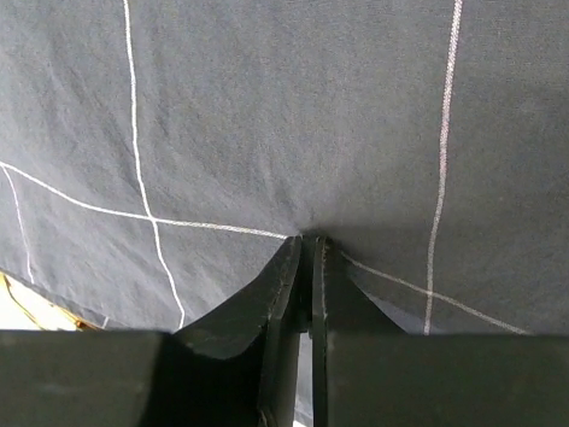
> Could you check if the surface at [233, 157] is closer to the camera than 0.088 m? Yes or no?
no
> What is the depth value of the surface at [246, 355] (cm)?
Around 6.5 cm.
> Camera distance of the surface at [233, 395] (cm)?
Looks like 5.0 cm.
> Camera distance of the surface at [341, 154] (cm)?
About 12.1 cm.
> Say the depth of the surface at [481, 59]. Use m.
The depth is 0.092 m.
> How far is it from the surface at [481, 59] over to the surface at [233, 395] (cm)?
Estimated: 8.0 cm.
